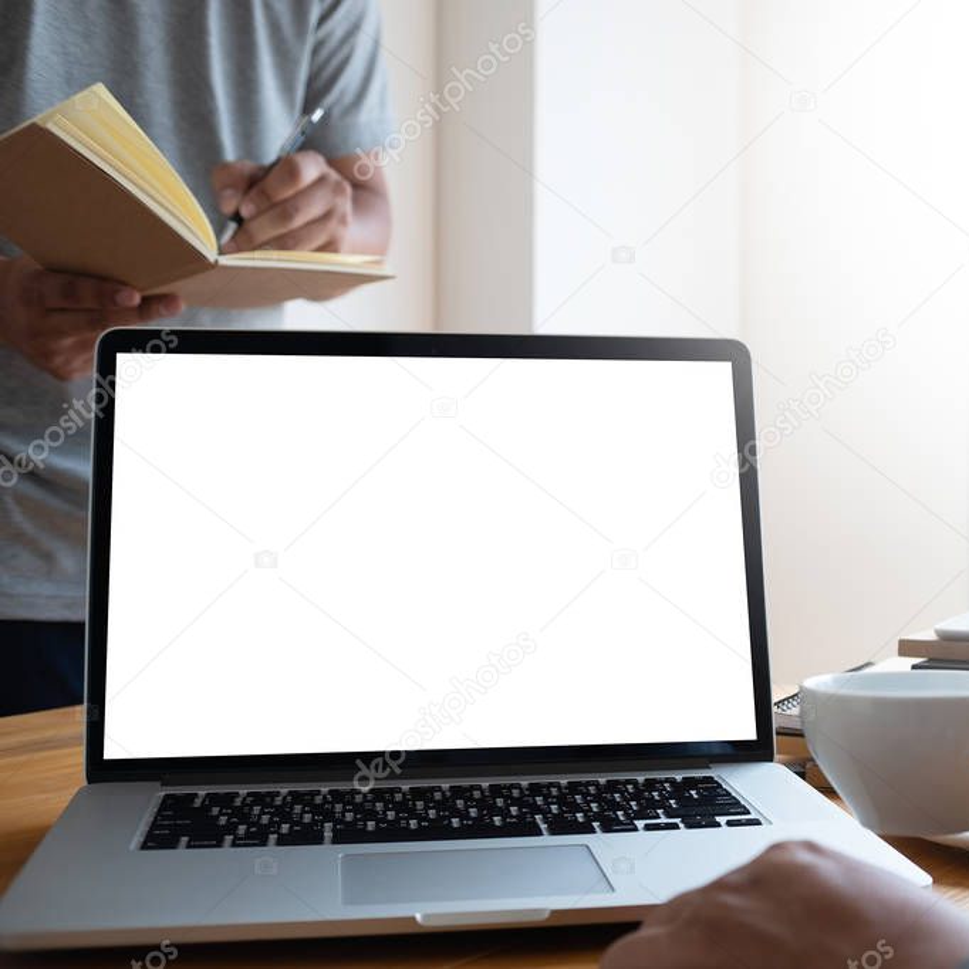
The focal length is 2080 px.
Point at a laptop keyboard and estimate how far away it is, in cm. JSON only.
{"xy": [442, 814], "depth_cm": 95.7}
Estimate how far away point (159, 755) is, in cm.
99.9
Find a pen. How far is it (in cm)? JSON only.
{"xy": [280, 154], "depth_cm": 161.6}
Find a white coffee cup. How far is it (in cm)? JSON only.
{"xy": [925, 743], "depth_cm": 89.2}
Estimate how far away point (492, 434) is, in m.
1.069
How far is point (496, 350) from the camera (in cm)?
108.1
